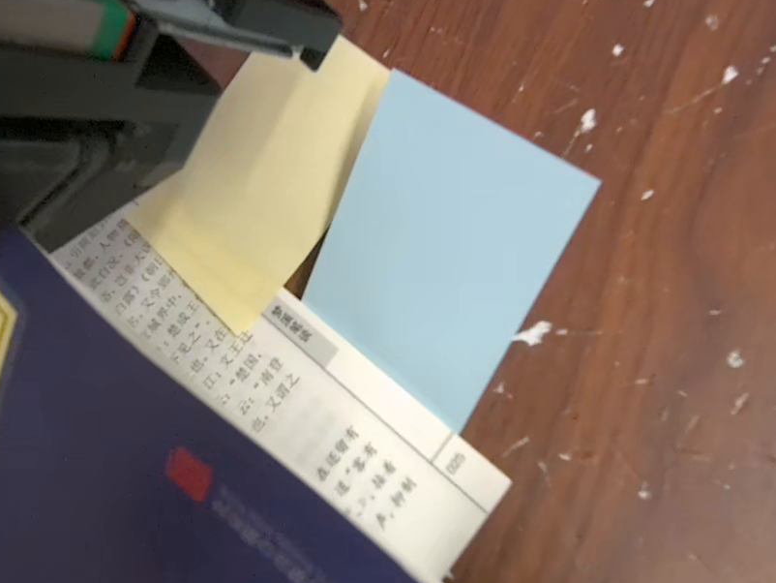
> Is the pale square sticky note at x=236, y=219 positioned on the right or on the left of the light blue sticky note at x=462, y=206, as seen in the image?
left
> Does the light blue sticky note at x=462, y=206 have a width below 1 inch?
no
